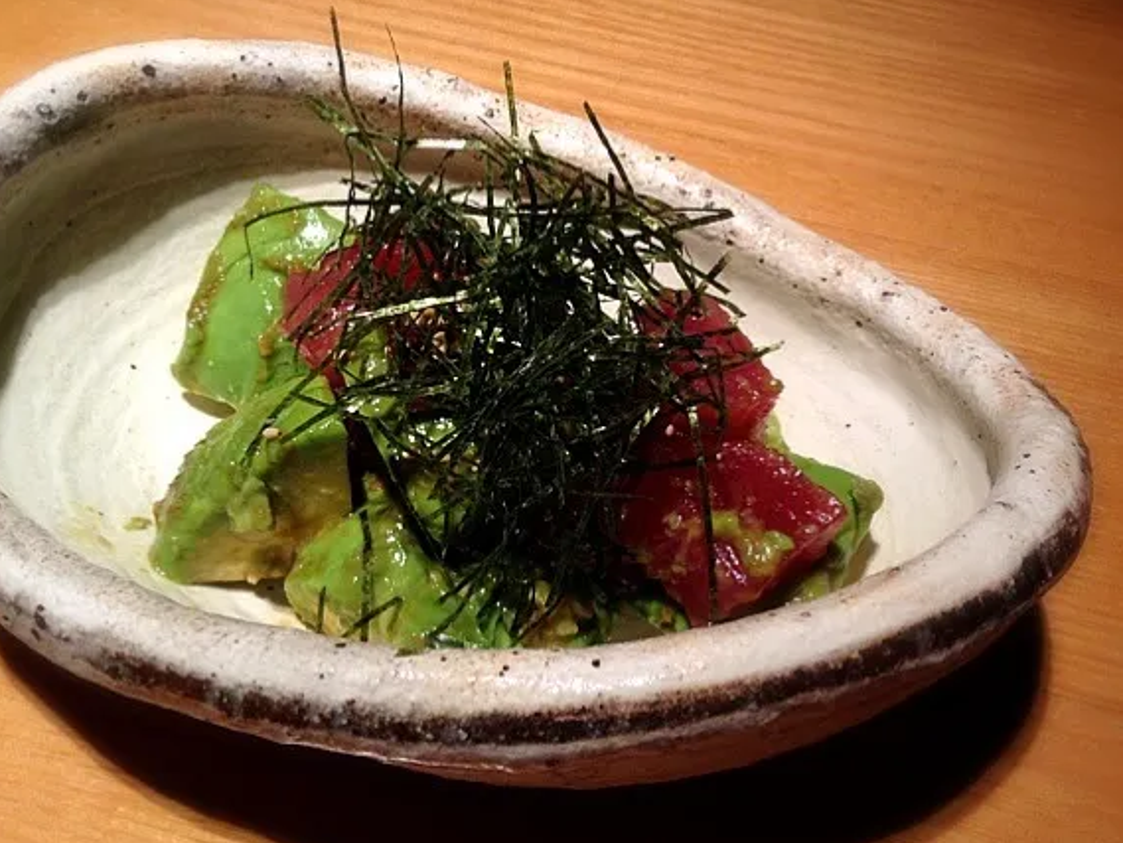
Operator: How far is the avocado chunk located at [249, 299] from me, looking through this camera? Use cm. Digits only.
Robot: 27.8
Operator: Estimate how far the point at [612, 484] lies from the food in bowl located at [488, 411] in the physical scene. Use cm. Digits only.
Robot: 1.9
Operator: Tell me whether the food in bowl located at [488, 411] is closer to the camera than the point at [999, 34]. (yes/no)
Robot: Yes.
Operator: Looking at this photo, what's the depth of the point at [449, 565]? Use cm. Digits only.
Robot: 25.4
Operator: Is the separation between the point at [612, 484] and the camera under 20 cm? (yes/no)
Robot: No.
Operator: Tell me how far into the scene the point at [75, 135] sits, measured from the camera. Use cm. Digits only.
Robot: 28.2
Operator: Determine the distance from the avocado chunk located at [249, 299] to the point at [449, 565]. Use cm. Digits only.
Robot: 5.3
